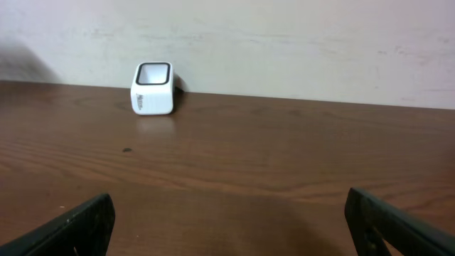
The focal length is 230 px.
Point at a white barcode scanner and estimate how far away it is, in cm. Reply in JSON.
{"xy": [152, 87], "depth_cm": 47.8}
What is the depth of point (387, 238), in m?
0.07
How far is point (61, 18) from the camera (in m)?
0.57
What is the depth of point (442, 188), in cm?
33.1
